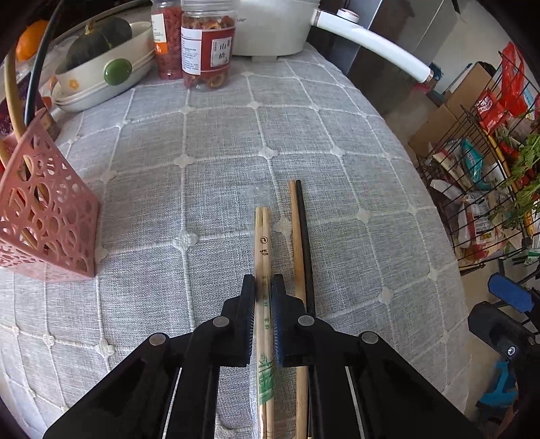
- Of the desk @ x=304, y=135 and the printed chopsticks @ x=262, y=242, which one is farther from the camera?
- I think the desk.
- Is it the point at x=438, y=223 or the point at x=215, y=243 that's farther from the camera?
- the point at x=438, y=223
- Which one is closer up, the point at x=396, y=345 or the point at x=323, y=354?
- The point at x=323, y=354 is the nearer one.
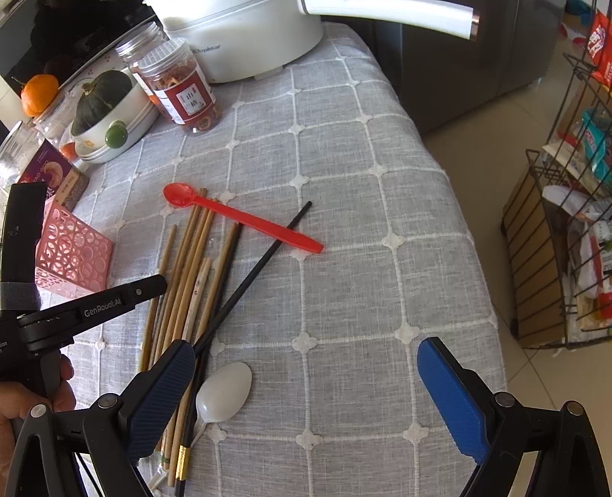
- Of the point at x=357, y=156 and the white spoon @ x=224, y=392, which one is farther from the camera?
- I think the point at x=357, y=156.
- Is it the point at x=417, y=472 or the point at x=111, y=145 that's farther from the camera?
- the point at x=111, y=145
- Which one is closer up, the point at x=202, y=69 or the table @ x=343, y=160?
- The table @ x=343, y=160 is the nearer one.
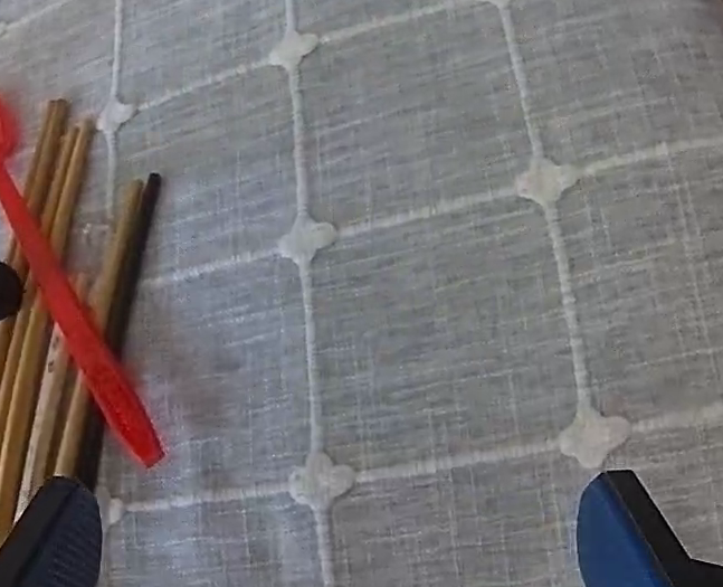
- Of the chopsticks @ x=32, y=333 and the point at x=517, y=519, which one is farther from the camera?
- I think the chopsticks @ x=32, y=333.
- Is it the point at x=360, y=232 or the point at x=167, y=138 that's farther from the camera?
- the point at x=167, y=138
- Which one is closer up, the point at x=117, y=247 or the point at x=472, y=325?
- The point at x=472, y=325 is the nearer one.
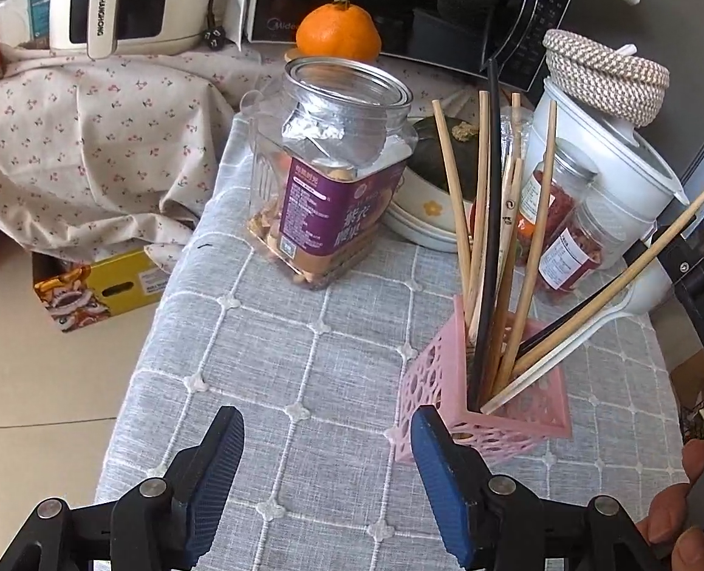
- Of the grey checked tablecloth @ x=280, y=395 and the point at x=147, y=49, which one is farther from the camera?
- I think the point at x=147, y=49.
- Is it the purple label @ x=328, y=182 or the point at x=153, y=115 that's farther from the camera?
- the point at x=153, y=115
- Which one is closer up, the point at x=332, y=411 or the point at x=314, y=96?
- The point at x=314, y=96 is the nearer one.
